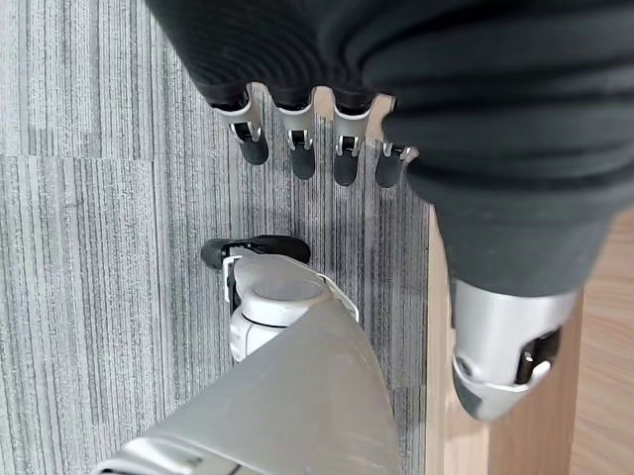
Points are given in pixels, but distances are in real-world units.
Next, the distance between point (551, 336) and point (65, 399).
About 70.3 centimeters apart.

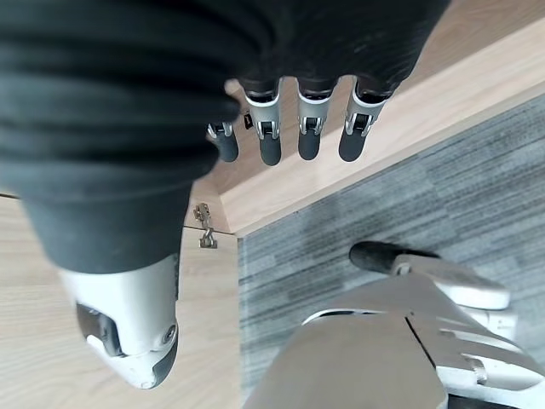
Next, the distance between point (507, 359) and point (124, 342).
About 16.0 centimeters apart.

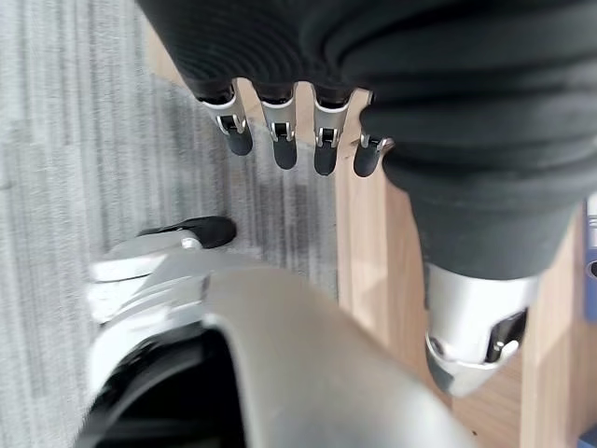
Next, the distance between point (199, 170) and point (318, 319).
About 54.0 centimeters apart.

